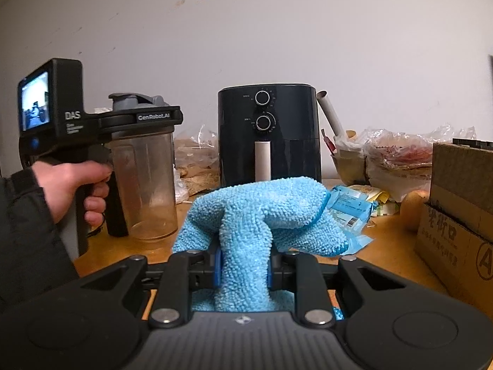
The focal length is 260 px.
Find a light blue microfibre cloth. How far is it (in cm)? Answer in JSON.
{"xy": [263, 217], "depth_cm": 11.1}
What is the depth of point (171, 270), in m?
0.081
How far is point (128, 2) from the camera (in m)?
1.024
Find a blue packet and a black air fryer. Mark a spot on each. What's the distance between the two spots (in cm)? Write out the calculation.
Blue packet: at (352, 210), depth: about 45.1 cm
Black air fryer: at (268, 136), depth: about 57.5 cm
Gap across the image: about 21.2 cm
Depth gap = 57.5 - 45.1 = 12.4 cm
Distance = sqrt(gap across the image^2 + depth gap^2) = sqrt(21.2^2 + 12.4^2) = 24.6 cm
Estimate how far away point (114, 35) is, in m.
1.070
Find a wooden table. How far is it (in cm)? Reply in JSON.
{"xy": [384, 242], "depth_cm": 37.6}
